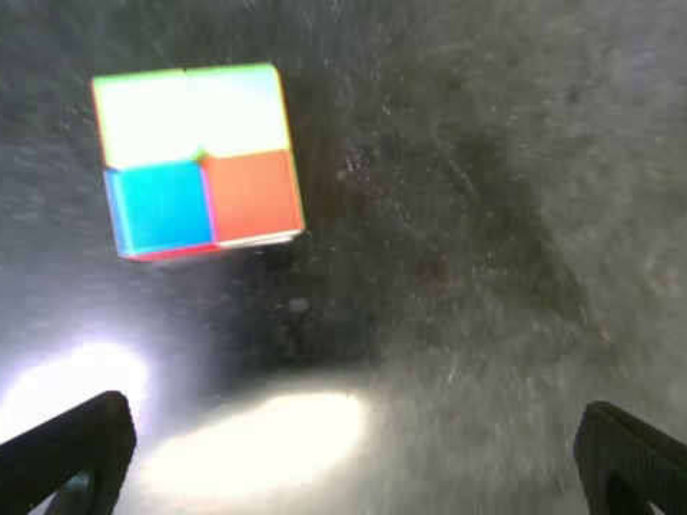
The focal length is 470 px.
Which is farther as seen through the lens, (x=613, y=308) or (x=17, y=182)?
(x=613, y=308)

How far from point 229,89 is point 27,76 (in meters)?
0.090

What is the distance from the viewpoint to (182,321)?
0.175 meters

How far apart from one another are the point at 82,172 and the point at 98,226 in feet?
0.067

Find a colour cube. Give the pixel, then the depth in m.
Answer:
[198,162], 0.132 m

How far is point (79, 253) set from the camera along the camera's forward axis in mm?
170

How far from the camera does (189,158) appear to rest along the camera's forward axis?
131 millimetres

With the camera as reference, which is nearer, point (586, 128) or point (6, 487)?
point (6, 487)

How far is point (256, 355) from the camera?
7.05 inches

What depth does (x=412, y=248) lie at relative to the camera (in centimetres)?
19.1

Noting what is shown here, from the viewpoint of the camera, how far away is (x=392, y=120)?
19.2cm

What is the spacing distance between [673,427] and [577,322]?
0.069 meters

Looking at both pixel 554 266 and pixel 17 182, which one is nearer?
pixel 17 182

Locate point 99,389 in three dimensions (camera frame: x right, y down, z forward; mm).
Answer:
(-88, 48, 170)

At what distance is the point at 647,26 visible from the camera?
0.213 metres

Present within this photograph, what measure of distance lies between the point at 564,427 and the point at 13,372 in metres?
0.216

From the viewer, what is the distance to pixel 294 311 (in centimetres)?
18.2

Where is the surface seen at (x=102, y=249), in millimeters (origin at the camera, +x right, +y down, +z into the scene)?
(-87, -3, 172)
